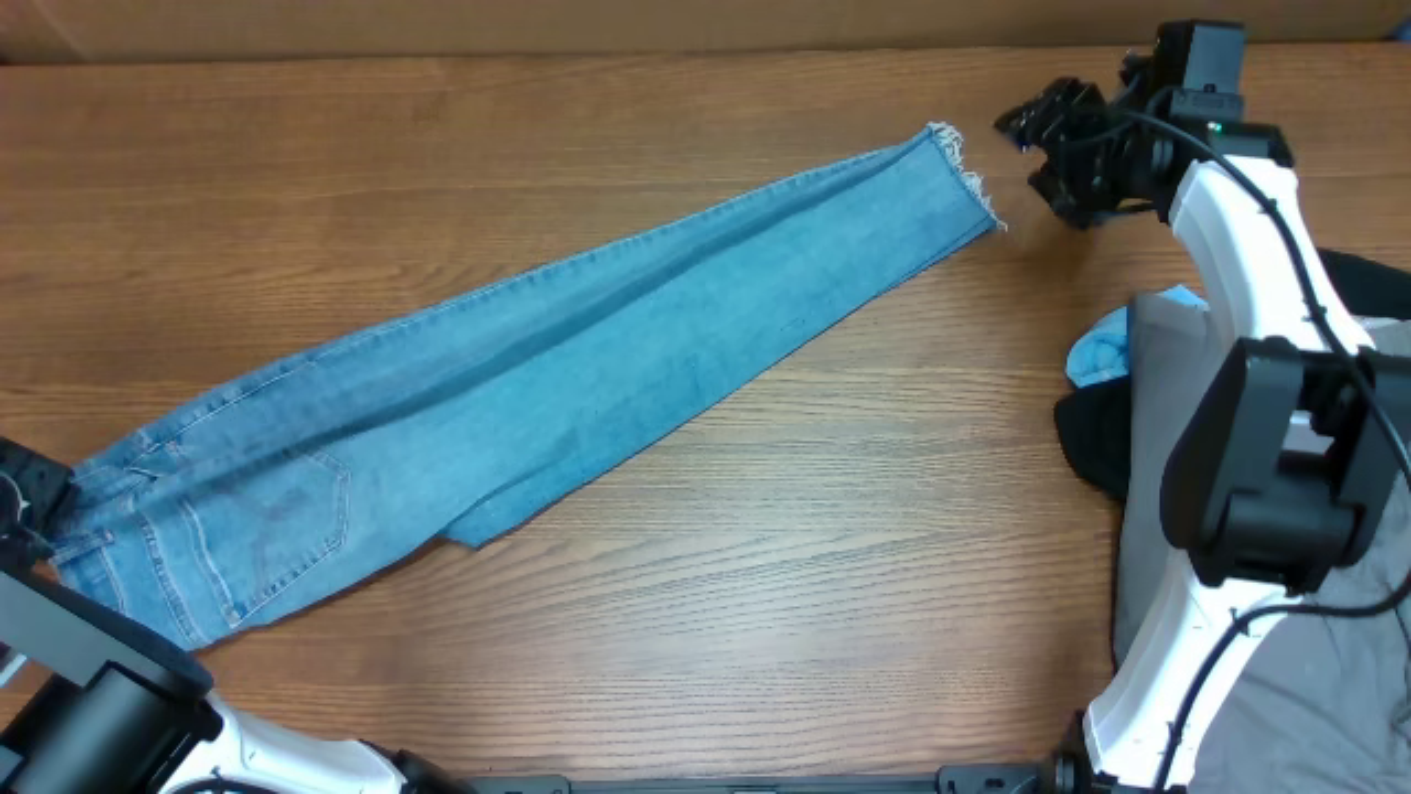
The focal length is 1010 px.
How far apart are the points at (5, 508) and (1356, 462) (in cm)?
84.2
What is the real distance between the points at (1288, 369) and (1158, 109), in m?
0.318
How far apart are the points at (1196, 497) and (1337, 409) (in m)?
0.093
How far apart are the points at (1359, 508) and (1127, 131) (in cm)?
36.1
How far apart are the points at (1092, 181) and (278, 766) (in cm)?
71.0
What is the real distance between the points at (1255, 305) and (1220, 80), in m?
0.237
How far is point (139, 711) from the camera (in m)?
0.466
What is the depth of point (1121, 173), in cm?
77.2
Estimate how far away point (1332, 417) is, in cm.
55.4
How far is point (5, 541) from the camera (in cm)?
71.7
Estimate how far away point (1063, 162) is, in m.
0.821
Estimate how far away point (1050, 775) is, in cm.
71.7
